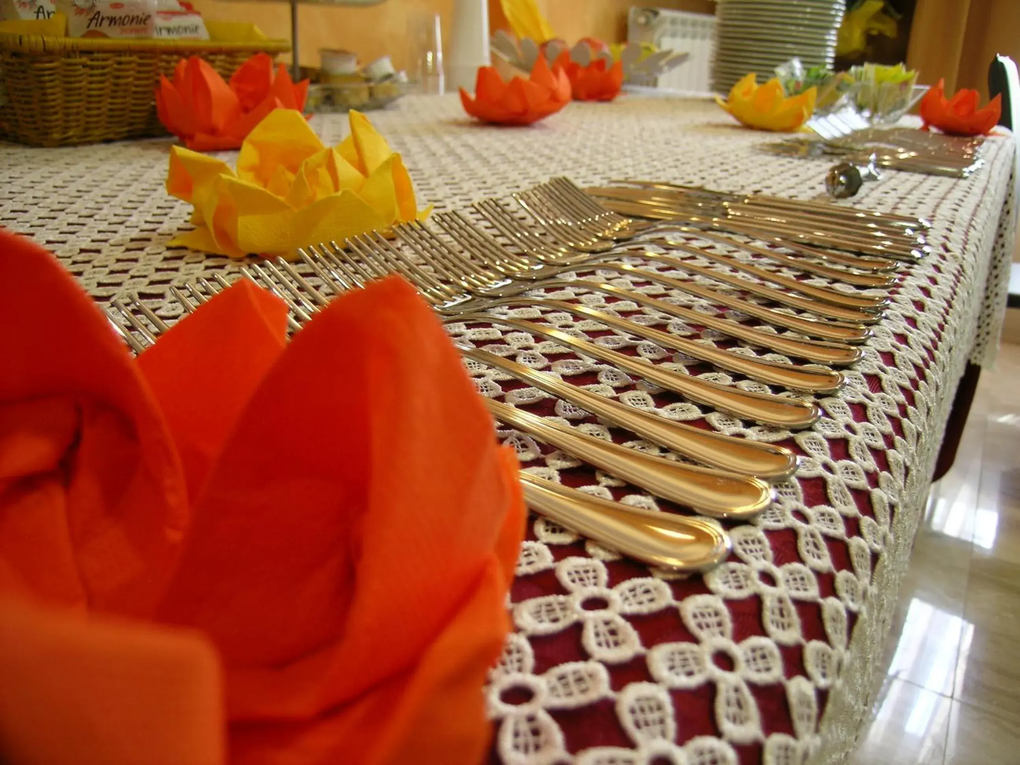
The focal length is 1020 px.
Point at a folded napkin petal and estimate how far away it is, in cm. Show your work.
Location: (346, 510)
Endpoints: (260, 715), (425, 305)
Size in the image = √((425 − 260)² + (715 − 305)²) = 442 px
Actual size ≈ 8.9 cm
Depth = focal length × actual size / size in the image = 1020 × 8.9 / 442 = 20.5 cm
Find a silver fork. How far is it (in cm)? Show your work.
Location: (541, 496)
Endpoints: (112, 307), (719, 562)
Size in the image = √((719 − 112)² + (562 − 307)²) = 658 px
Actual size ≈ 16.1 cm
Depth = focal length × actual size / size in the image = 1020 × 16.1 / 658 = 25.0 cm
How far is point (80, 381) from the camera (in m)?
0.230
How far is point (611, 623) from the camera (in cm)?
22.9
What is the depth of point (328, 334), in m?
0.207
